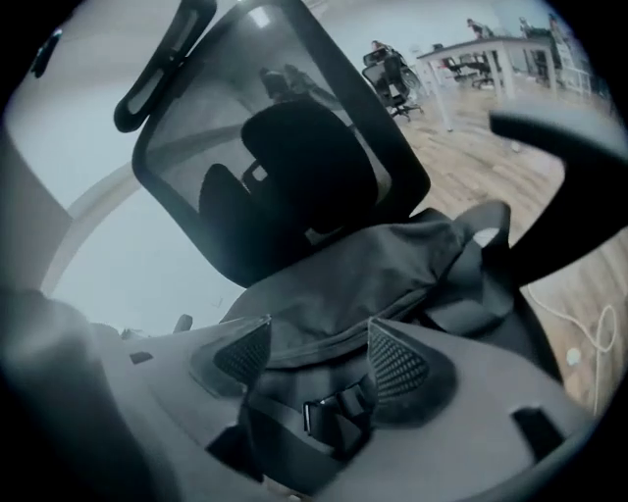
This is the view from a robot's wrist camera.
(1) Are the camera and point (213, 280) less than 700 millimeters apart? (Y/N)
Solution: N
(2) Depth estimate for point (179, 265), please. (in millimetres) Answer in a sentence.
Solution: Point (179, 265) sits about 764 millimeters away.
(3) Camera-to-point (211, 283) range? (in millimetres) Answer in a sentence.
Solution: That's 907 millimeters.
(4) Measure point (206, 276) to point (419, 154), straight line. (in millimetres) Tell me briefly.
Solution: Just about 1964 millimeters.
